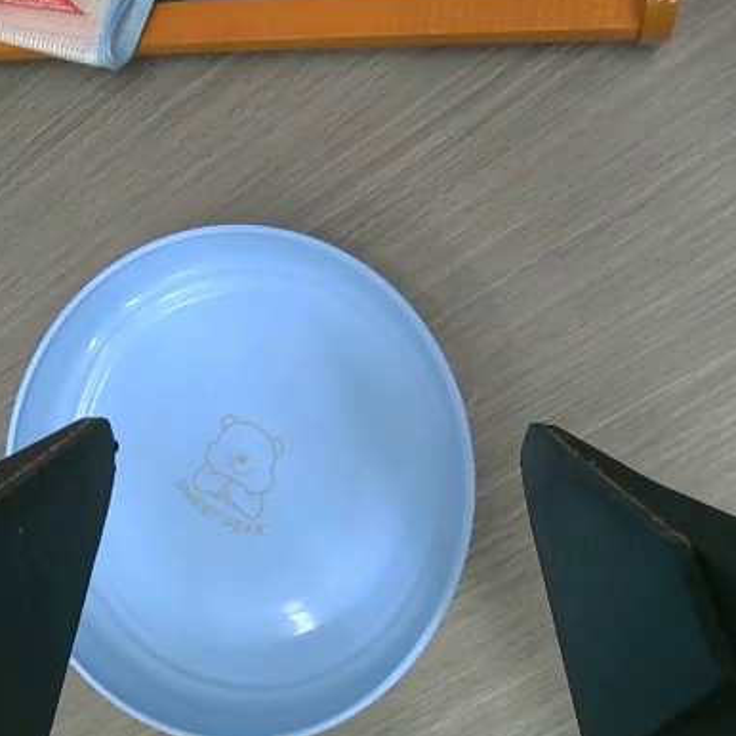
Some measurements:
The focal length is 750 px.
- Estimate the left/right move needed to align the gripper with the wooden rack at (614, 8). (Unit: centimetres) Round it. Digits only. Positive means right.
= +11
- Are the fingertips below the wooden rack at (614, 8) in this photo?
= yes
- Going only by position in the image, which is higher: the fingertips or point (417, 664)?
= the fingertips
